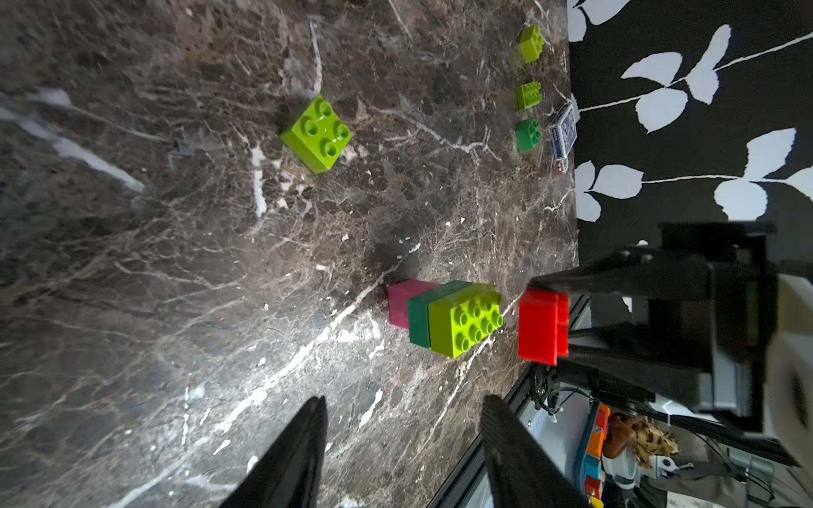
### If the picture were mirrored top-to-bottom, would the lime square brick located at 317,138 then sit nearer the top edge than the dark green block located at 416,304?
No

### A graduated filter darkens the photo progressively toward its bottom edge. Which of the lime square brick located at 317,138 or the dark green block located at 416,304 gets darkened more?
The dark green block

